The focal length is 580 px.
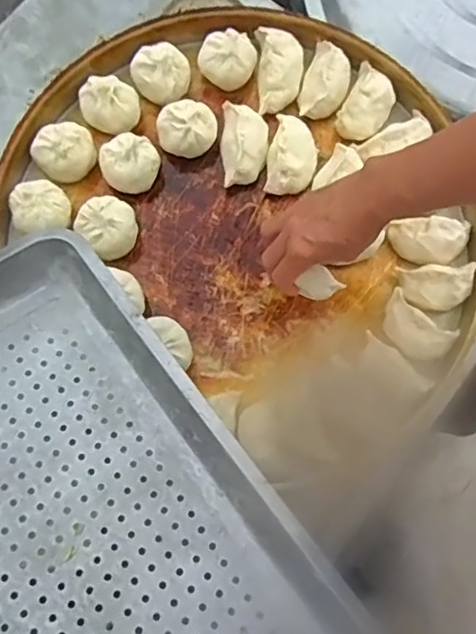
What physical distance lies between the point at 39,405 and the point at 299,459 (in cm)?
27.5

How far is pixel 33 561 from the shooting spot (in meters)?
0.46

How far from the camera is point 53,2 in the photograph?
2.566 feet

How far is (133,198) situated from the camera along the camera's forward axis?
69.9cm

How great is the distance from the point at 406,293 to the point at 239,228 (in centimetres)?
20.9

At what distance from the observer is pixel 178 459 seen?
0.49m

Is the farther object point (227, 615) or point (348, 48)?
point (348, 48)

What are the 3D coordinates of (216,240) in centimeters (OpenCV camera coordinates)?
(-2.5, -9.0, 68.6)

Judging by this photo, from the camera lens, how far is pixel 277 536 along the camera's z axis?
1.494 ft

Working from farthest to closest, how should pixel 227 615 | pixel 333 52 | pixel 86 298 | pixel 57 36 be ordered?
pixel 57 36
pixel 333 52
pixel 86 298
pixel 227 615

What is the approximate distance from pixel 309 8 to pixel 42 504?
69.2 cm

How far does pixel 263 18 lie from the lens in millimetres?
698

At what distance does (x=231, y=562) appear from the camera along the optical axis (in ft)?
1.50

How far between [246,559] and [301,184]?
421mm

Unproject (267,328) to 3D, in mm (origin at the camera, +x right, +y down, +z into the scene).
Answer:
(34, 14, 665)

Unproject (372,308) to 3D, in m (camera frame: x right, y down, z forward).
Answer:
(0.158, -0.010, 0.668)

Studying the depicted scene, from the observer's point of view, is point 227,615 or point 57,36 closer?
point 227,615

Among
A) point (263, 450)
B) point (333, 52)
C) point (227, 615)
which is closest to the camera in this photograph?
point (227, 615)

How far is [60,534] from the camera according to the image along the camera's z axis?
18.48 inches

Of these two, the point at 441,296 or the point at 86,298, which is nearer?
the point at 86,298

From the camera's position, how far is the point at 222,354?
25.89 inches

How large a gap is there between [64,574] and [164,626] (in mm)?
90

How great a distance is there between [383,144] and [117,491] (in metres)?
0.47
